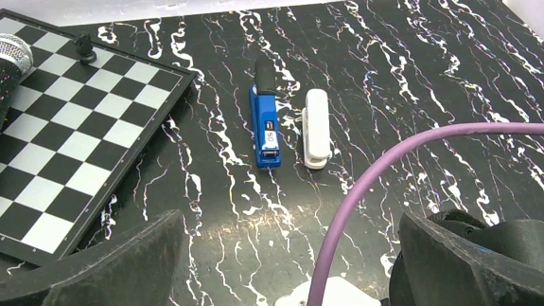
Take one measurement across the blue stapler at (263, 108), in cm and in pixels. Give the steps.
True size ≈ 15.3 cm
Edges: (260, 59), (268, 167)
Size in the image = √((268 − 260)² + (167 − 59)²) = 108 px
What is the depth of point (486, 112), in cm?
61.6
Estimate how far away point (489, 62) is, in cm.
69.8
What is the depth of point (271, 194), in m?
0.468
